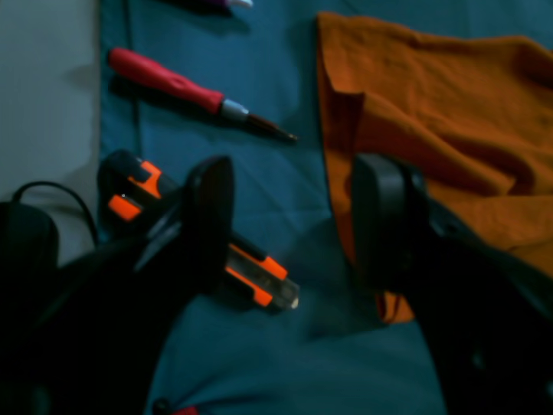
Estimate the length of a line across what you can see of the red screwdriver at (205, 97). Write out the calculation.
Actual size ≈ 14.3 cm
Edges: (108, 56), (297, 137)
Size in the image = √((297 − 108)² + (137 − 56)²) = 206 px
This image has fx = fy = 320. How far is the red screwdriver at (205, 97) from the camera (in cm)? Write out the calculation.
Distance = focal length × actual size ÷ size in the image = 320 × 14.3 ÷ 206 = 22.2 cm
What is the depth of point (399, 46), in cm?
27.2
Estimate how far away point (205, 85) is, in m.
0.245
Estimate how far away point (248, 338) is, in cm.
22.3
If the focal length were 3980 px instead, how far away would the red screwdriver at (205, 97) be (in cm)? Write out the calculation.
Distance = focal length × actual size ÷ size in the image = 3980 × 14.3 ÷ 206 = 276.3 cm
